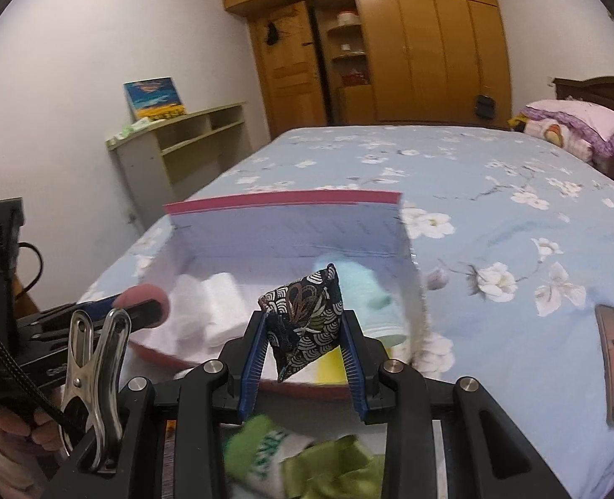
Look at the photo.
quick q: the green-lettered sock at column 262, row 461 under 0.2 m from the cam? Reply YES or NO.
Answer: YES.
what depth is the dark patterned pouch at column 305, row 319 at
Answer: 0.110 m.
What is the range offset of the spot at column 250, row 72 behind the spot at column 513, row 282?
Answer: 2.431 m.
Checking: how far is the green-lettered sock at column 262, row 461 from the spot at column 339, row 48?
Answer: 3.466 m.
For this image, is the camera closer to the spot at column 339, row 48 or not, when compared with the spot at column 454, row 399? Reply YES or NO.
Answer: NO.
